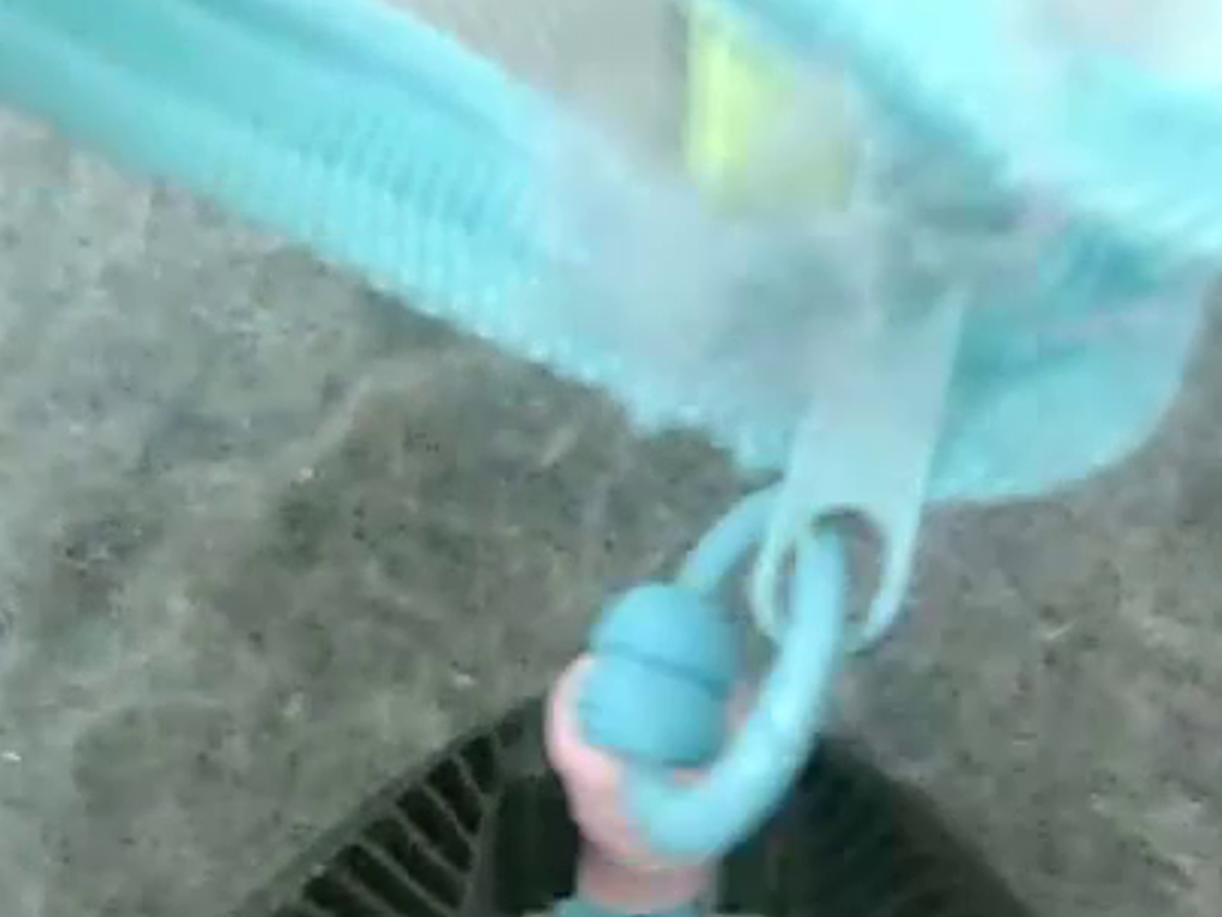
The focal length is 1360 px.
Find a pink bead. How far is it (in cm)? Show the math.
Location: (621, 876)
Edges: (547, 717), (663, 909)
Apparent span = √((663 − 547)² + (909 − 717)²) = 224 px
True span ≈ 2.1 cm
Depth = focal length × true span ÷ apparent span = 1360 × 2.1 ÷ 224 = 12.8 cm
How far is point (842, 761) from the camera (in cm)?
12.4
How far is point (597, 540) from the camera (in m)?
0.173
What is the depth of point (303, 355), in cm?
17.9
